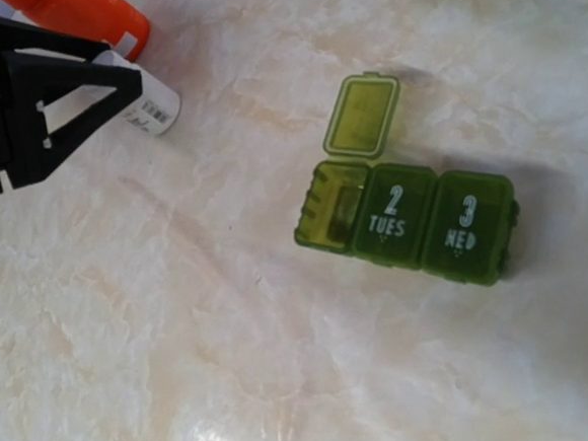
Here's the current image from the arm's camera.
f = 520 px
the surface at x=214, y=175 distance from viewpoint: 11 in
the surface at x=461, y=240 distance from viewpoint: 7 in
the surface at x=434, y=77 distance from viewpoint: 9 in
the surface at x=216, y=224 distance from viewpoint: 11 in
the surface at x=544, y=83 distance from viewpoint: 8 in
